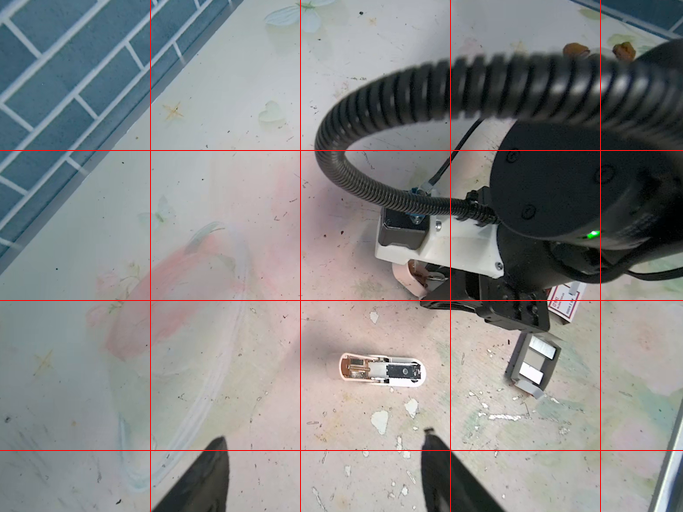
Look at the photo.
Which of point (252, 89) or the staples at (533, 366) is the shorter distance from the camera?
Closer: the staples at (533, 366)
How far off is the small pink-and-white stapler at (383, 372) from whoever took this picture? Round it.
12 in.
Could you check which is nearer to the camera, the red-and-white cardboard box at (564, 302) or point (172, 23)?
The red-and-white cardboard box at (564, 302).
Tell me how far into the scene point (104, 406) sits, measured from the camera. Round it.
It's about 11 in away.
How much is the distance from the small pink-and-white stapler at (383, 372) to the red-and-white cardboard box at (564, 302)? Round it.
Roughly 8 in.
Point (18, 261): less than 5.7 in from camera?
No.
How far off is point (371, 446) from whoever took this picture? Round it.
Roughly 11 in from the viewpoint.
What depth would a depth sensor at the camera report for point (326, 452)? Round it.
Close to 11 in.
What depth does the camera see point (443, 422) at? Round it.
Maybe 12 in.
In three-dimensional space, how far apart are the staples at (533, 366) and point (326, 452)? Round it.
I get 9 in.
